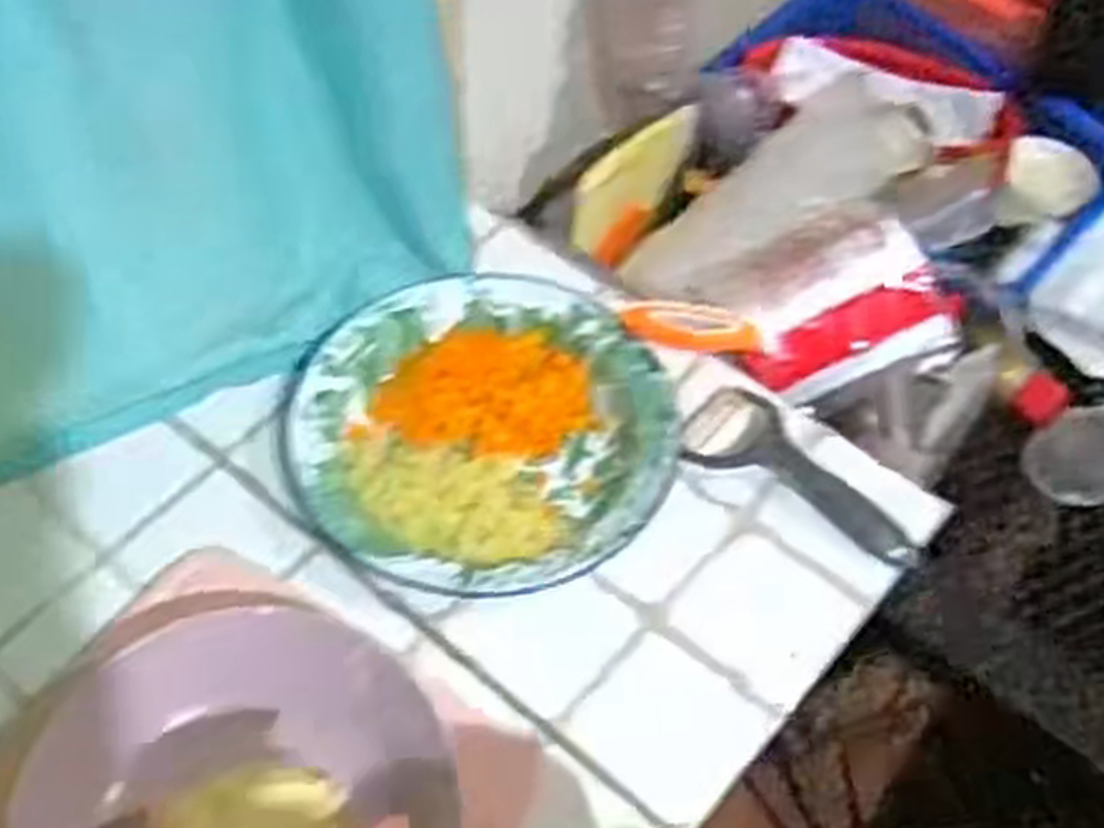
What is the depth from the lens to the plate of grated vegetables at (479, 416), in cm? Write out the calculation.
Edges: (278, 436), (680, 436)
Actual span parallel to the image plane ~ 22.7 cm
Apparent span = 680 - 278 = 402 px
Focal length ~ 1290 px
Depth = focal length * actual span / apparent span = 1290 * 22.7 / 402 = 72.8 cm
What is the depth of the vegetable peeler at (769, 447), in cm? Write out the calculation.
Edges: (683, 427), (920, 550)
Actual span parallel to the image plane ~ 15.0 cm
Apparent span = sqrt((920 - 683)**2 + (550 - 427)**2) = 267 px
Depth = focal length * actual span / apparent span = 1290 * 15.0 / 267 = 72.5 cm
